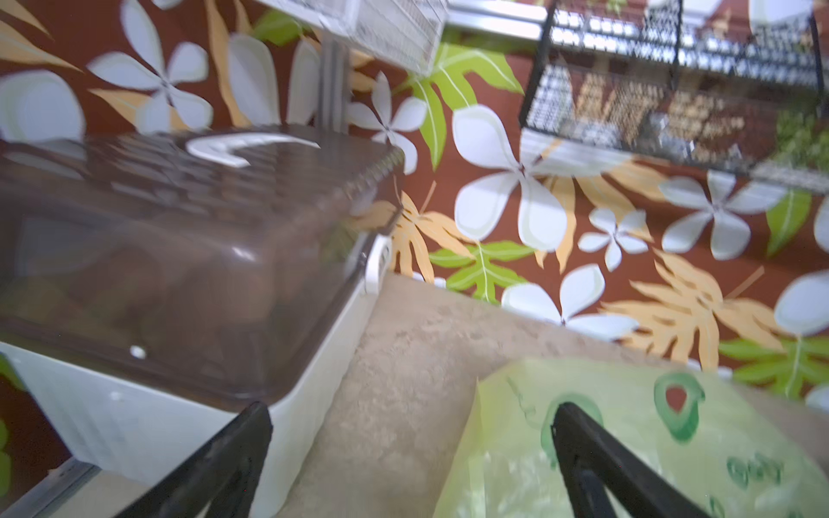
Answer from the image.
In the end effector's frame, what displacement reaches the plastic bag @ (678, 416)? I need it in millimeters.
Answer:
202 right, 113 down, 82 forward
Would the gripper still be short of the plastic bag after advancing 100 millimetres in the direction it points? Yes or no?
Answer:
no
